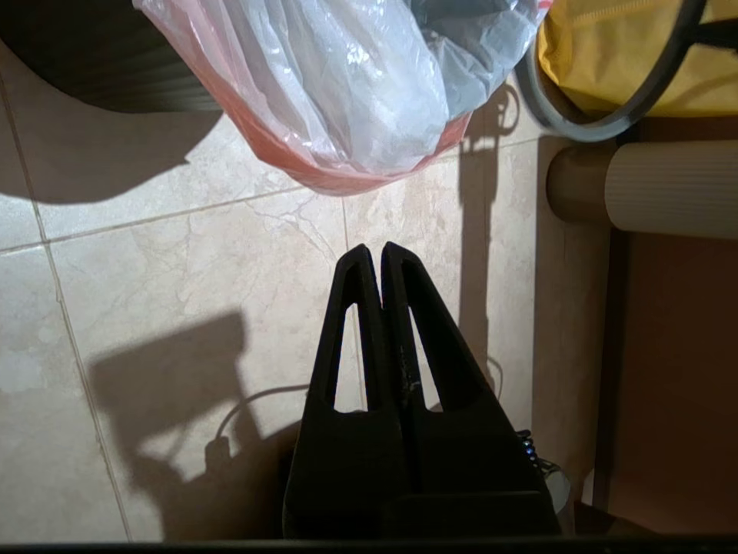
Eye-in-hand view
**Question:** Between pixel <664, 455> and pixel <208, 235>, which is nearer the lens?
**Answer:** Pixel <208, 235>

**Question:** For pixel <82, 284> and pixel <451, 214>, whose distance to the camera is larger?
**Answer:** Pixel <451, 214>

**Question:** How far off is pixel <58, 441> from whoever took this picture? A rough figure will do.
**Answer:** Approx. 37cm

**Question:** Estimate the distance between the camera and pixel <147, 379>. A rough figure will do.
**Answer:** Approx. 42cm

